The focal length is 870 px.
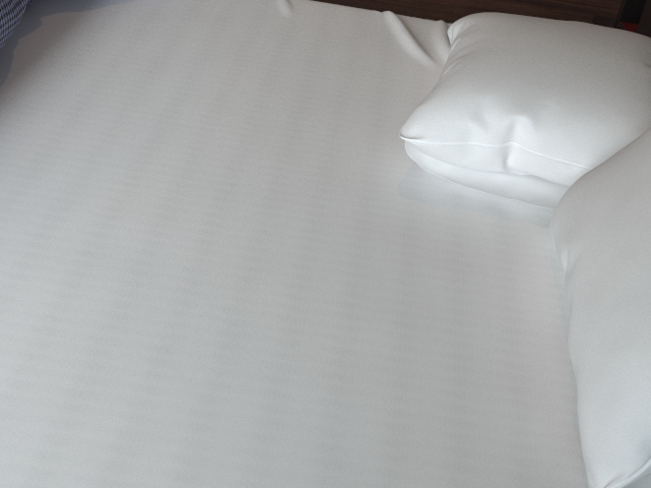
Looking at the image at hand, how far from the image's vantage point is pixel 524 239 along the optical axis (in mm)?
1319

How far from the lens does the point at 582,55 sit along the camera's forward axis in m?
1.44

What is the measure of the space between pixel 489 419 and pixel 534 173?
1.62 ft

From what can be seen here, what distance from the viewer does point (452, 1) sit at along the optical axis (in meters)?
3.03

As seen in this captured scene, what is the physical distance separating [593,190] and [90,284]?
668 mm

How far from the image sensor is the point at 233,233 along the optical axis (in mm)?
1251

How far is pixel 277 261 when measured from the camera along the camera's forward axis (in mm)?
1212

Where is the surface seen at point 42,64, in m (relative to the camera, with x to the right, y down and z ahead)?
(-0.51, -0.33, 1.59)

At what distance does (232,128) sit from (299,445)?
2.22ft

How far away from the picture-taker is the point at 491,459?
3.20ft

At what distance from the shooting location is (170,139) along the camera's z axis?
1.43m

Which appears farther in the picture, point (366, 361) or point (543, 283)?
point (543, 283)

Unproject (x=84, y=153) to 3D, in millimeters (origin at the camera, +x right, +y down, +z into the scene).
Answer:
(-376, -141, 1370)

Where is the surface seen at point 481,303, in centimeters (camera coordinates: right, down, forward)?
(21, 8, 119)

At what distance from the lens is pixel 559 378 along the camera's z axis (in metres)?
1.09

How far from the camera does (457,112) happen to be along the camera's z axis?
1.34 m

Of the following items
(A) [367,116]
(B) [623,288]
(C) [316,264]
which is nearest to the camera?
(B) [623,288]

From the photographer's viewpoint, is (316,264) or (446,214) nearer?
(316,264)

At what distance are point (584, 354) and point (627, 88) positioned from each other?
0.58 m

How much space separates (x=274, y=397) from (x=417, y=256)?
0.35 m

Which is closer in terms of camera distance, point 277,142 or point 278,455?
point 278,455

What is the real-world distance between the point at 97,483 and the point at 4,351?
222 millimetres

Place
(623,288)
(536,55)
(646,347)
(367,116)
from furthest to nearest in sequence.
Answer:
(367,116)
(536,55)
(623,288)
(646,347)
